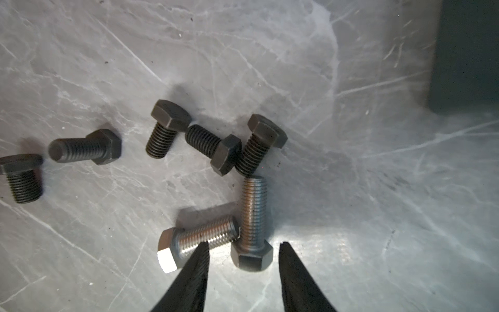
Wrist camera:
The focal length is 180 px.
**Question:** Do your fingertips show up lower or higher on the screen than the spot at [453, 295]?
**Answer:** Higher

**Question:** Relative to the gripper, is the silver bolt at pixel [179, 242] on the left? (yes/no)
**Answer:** Yes

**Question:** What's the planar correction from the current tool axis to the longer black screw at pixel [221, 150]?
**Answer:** 1.2 centimeters to the left / 4.4 centimeters up

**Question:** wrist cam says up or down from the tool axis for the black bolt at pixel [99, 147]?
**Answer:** Up

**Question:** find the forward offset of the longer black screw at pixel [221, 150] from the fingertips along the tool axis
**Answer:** About 2.7 centimeters

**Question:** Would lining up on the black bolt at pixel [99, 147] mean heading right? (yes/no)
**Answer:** No

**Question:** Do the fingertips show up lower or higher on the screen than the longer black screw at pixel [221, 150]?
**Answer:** Lower

